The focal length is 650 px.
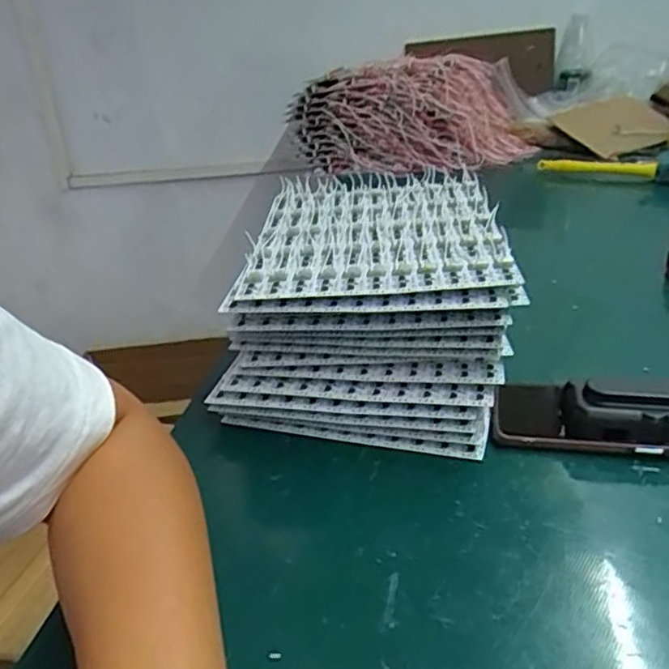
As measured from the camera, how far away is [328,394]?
468mm

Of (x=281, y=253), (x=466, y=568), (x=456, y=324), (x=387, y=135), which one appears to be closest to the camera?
(x=466, y=568)

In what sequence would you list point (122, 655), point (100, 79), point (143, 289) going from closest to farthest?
point (122, 655), point (100, 79), point (143, 289)

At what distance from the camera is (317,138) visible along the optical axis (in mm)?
1192

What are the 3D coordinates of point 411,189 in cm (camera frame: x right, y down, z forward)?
(7.4, -13.9, 61.7)

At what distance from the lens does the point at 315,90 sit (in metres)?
1.176

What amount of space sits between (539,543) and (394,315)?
0.171m

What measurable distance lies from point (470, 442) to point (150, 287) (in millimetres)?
1413

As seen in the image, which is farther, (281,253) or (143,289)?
(143,289)

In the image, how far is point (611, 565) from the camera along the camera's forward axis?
35.1 cm

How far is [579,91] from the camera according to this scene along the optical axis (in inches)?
48.50

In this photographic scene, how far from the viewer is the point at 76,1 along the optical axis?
136.5cm

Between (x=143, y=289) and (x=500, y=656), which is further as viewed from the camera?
(x=143, y=289)

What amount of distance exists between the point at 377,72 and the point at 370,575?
3.324 ft

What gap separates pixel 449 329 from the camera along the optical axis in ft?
1.463

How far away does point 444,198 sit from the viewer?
0.597 metres

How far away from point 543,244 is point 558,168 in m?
0.194

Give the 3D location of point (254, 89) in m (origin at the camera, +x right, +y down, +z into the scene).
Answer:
(-0.156, -0.478, 1.259)

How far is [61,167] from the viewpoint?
1548mm

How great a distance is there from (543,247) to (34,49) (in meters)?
1.175

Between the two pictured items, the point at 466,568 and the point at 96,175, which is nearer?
the point at 466,568

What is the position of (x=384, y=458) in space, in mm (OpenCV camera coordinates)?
(35, 88, 458)

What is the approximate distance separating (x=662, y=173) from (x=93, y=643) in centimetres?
97.1
